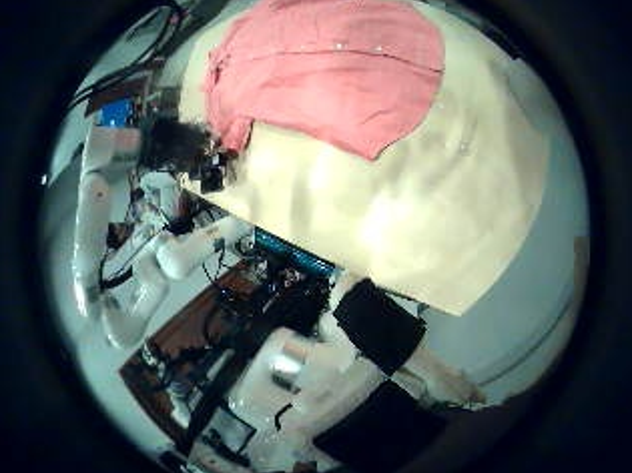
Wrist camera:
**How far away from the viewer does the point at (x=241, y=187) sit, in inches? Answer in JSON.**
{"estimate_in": 15.9}

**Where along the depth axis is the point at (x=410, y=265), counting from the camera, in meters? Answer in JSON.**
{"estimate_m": 0.310}

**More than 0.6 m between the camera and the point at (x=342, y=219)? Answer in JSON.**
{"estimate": false}

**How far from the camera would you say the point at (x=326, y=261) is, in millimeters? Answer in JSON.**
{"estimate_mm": 466}

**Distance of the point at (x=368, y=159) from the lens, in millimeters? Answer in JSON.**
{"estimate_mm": 239}

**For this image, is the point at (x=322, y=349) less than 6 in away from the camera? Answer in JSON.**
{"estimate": false}

